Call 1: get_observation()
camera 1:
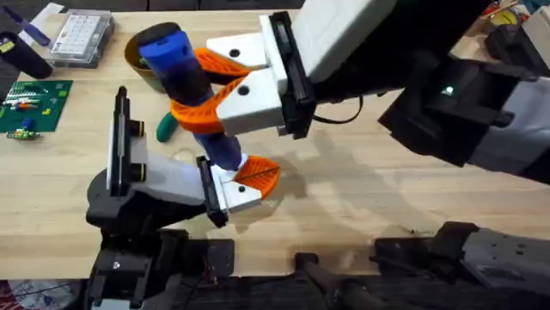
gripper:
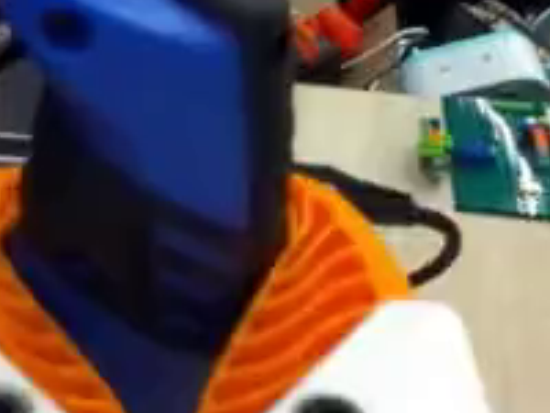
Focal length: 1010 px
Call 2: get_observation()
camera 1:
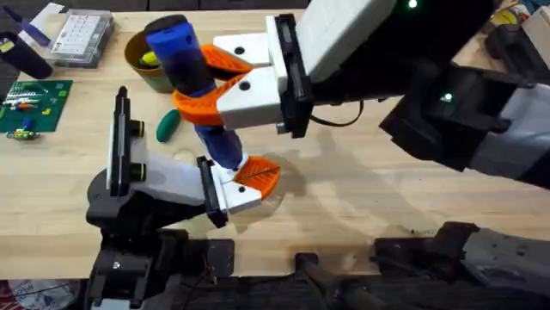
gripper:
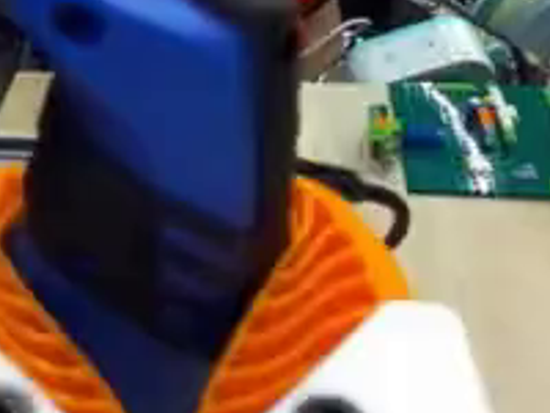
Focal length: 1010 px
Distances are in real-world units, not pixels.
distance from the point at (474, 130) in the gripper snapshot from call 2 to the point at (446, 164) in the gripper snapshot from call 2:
0.056 m
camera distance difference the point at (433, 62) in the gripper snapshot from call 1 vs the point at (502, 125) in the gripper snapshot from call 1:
0.148 m
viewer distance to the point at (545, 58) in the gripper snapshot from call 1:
1.031 m
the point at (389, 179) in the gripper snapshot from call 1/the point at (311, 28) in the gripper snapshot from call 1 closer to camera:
The point at (389, 179) in the gripper snapshot from call 1
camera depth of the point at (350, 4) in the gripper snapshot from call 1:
1.142 m
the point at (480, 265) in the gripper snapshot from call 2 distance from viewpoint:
0.716 m
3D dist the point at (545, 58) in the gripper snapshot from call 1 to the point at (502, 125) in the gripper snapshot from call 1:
0.198 m
